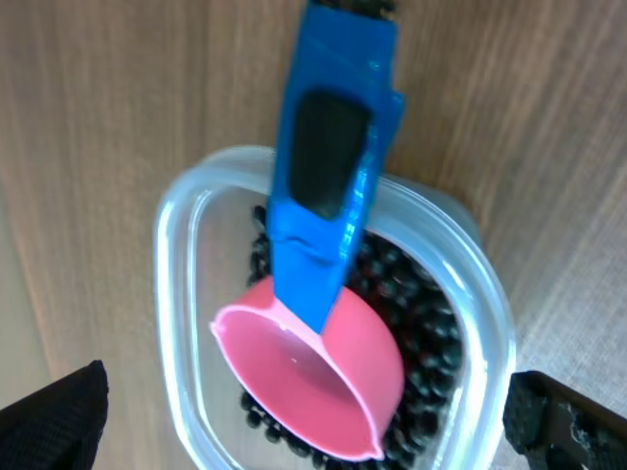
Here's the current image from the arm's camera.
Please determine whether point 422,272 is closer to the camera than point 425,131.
yes
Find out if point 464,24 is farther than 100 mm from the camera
yes
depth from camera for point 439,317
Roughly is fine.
Somewhere near 144 mm.
